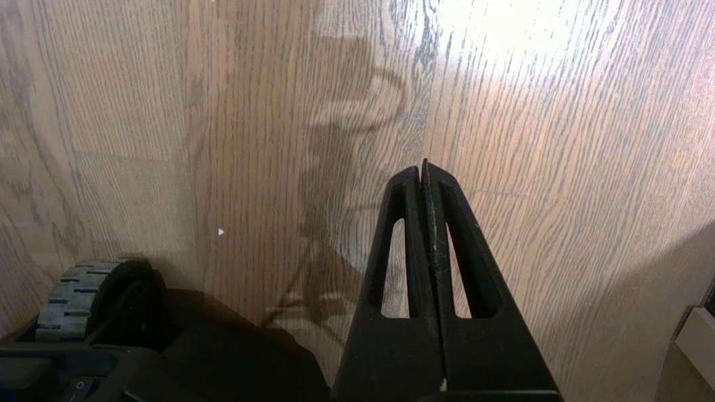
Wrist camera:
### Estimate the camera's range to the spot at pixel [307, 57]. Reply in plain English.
Maybe 17.2 inches.

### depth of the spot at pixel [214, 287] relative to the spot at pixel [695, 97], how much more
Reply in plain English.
Around 5.5 inches, I think.

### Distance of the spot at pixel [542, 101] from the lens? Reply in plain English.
17.1 inches or so.

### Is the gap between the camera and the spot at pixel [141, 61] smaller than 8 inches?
no

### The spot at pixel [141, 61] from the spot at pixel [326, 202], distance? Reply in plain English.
approx 9.3 inches

